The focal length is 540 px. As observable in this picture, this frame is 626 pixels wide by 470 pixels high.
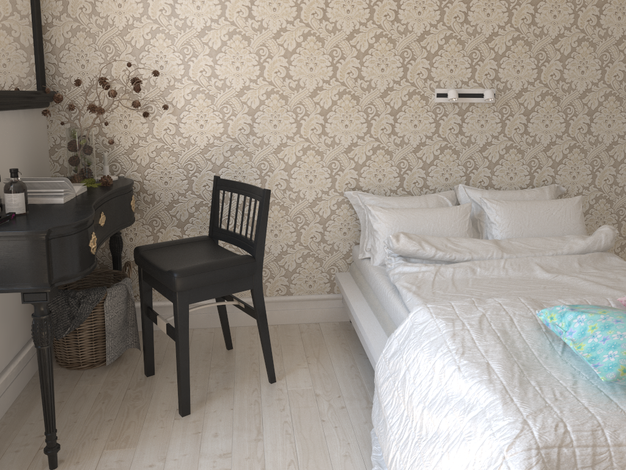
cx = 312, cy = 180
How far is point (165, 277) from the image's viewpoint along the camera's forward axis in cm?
203

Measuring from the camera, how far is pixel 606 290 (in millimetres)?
2091

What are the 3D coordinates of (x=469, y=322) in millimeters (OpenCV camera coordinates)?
(480, 437, 1658)

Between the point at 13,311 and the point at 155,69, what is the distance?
1.25m

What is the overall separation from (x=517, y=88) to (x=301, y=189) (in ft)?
4.21

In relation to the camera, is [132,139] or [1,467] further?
[132,139]

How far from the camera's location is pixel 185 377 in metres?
2.07

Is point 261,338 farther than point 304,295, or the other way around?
point 304,295

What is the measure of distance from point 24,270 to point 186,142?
120cm

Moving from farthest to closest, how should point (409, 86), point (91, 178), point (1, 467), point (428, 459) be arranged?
point (409, 86) > point (91, 178) > point (1, 467) > point (428, 459)

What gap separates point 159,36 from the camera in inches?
103

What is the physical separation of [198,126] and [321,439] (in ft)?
5.10

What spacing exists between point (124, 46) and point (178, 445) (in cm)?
179

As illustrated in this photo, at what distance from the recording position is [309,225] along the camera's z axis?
9.43ft

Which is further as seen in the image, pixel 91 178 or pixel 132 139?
pixel 132 139

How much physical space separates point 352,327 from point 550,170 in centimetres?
140

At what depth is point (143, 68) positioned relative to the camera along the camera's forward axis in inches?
99.2

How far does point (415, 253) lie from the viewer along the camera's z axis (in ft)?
7.81

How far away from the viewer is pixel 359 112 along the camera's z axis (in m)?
2.81

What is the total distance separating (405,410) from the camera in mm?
1605

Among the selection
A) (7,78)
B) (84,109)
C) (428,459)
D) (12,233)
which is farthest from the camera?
(84,109)

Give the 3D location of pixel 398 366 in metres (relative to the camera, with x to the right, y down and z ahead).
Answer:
(0.27, 0.59, 1.71)

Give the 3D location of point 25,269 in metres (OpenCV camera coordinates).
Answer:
(-0.88, 0.27, 1.65)
